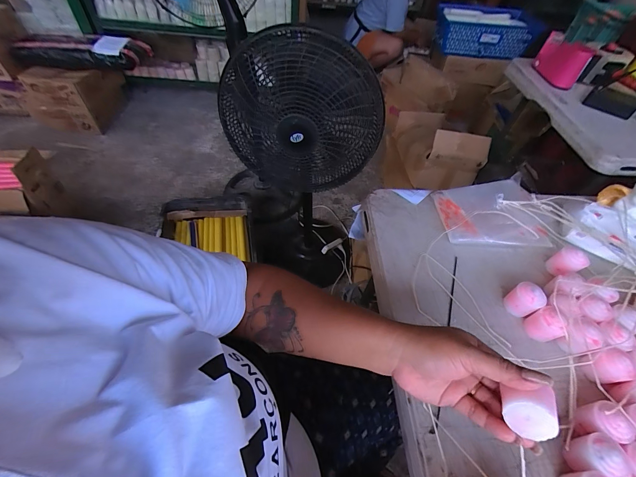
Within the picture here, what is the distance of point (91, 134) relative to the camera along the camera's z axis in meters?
1.759

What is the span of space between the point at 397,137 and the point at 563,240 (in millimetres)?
1230

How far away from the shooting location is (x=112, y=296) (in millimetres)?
183

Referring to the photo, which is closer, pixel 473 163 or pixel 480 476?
pixel 480 476

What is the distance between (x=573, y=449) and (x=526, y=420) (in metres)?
0.151

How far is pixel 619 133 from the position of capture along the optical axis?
30.43 inches

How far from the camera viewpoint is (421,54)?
2362 mm

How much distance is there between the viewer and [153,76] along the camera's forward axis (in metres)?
2.001

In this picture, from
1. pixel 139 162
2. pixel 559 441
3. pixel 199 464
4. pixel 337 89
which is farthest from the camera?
pixel 139 162

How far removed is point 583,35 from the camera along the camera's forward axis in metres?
1.564

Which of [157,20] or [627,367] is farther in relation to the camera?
[157,20]

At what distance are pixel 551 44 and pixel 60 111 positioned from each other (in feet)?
7.789

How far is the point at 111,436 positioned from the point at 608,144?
1.101 m

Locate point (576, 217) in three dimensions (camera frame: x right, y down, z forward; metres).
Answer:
(0.446, -0.036, 0.499)

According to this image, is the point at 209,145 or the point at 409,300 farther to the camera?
the point at 209,145

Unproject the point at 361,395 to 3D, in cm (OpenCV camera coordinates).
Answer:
(7.0, 25.6, 47.2)

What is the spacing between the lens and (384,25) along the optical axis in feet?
6.920

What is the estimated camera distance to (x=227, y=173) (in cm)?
169.7

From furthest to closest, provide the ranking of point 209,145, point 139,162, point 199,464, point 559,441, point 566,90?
point 209,145 > point 139,162 > point 566,90 > point 559,441 > point 199,464

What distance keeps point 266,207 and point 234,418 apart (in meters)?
1.346

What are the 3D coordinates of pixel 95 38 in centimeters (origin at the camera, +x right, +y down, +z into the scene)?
(-124.3, -111.7, 161.8)

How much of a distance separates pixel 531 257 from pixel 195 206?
3.963 ft

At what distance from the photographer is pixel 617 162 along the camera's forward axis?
72.1 centimetres
